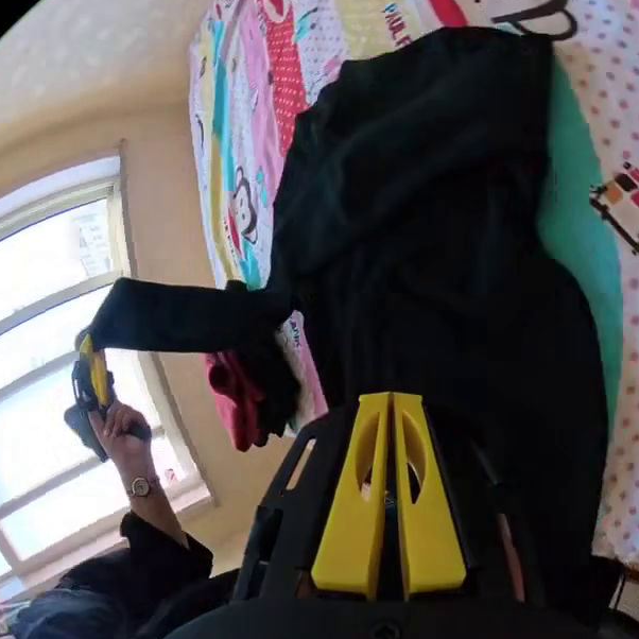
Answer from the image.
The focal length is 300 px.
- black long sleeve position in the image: (x=438, y=236)
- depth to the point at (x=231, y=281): 0.735 m
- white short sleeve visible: no
